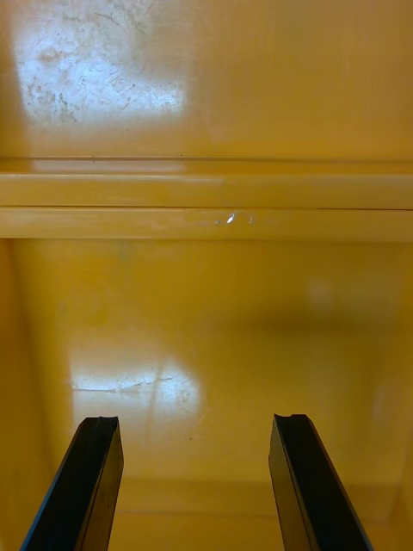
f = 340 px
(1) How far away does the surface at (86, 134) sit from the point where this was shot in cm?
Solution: 20.6 cm
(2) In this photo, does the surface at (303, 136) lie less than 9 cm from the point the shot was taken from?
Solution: no
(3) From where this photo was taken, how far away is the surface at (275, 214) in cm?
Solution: 15.2 cm
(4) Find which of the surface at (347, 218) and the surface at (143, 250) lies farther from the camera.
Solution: the surface at (143, 250)
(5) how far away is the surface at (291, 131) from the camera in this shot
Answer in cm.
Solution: 20.1 cm
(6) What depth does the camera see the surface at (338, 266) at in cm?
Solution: 22.6 cm
